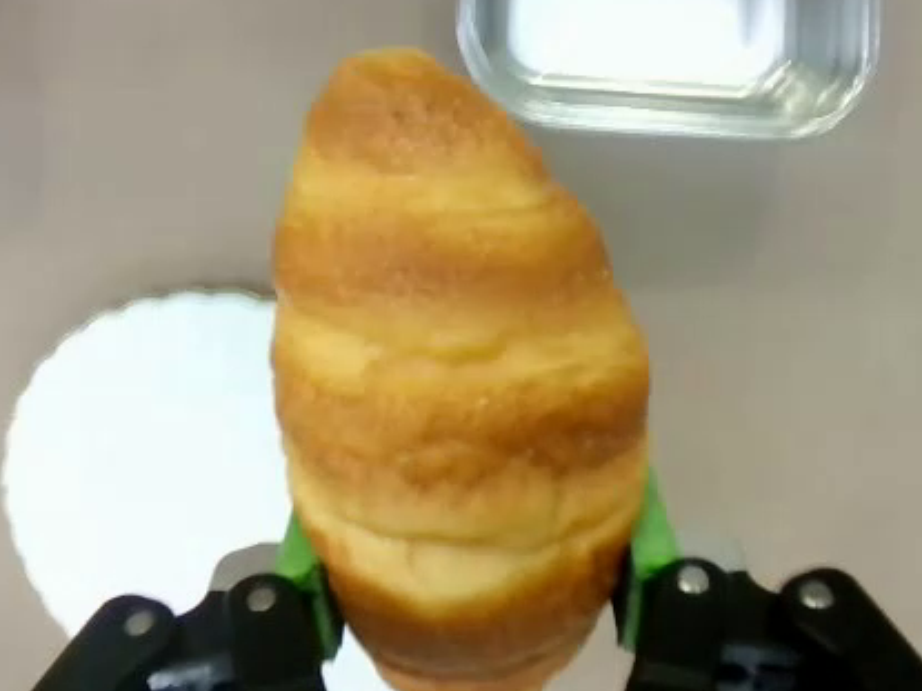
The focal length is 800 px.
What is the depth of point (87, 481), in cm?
31.9
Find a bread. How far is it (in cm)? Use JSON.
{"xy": [461, 365], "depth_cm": 9.9}
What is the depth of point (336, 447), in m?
0.102
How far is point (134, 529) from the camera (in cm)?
32.4
